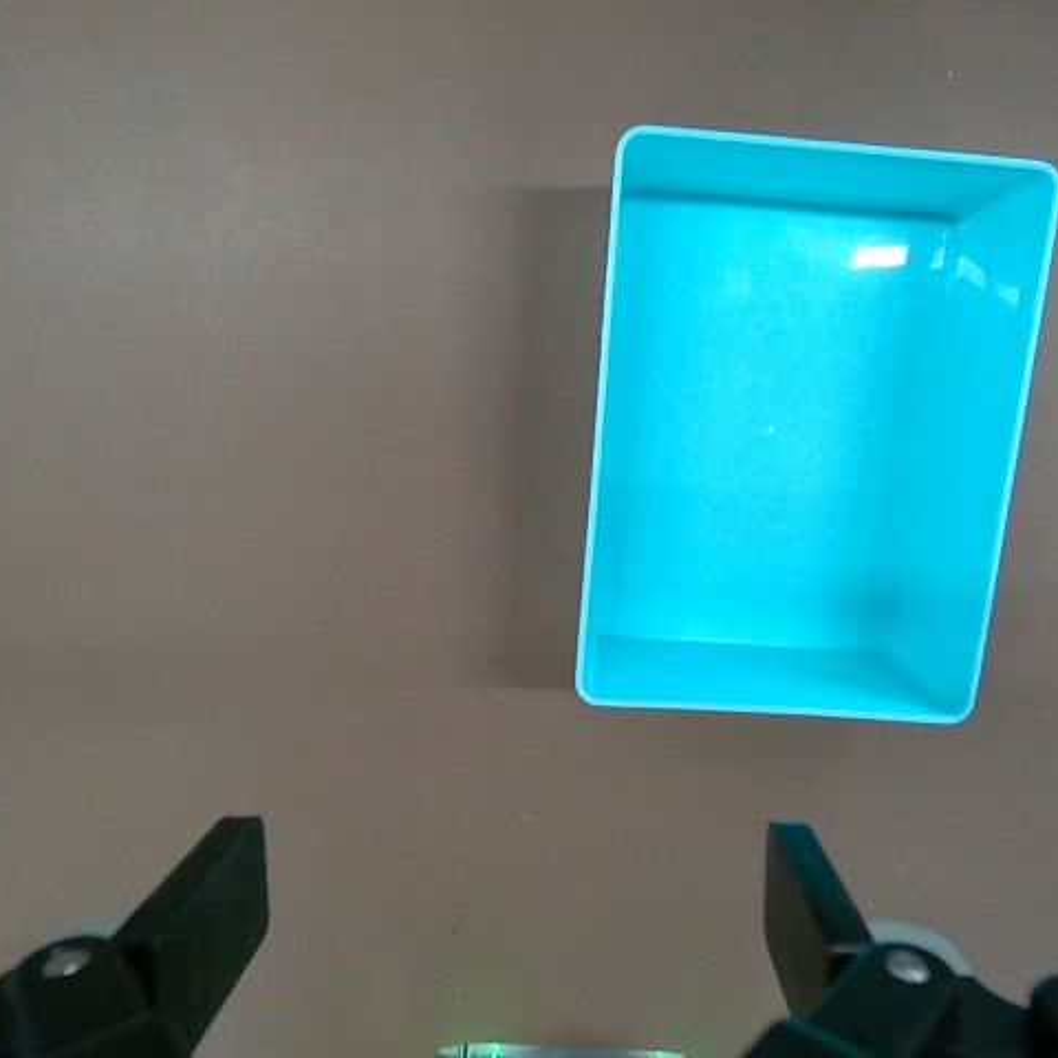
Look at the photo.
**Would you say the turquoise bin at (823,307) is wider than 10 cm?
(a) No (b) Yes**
b

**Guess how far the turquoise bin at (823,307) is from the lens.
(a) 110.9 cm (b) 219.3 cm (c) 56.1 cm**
c

